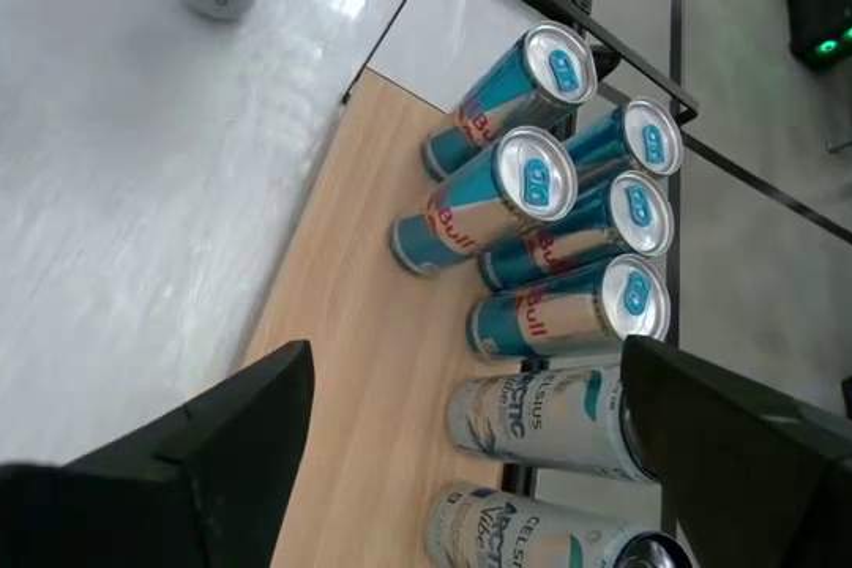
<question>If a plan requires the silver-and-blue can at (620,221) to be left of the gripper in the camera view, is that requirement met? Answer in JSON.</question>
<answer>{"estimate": "no"}</answer>
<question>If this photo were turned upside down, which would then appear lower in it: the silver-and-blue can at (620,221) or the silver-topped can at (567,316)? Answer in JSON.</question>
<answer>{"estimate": "the silver-and-blue can"}</answer>
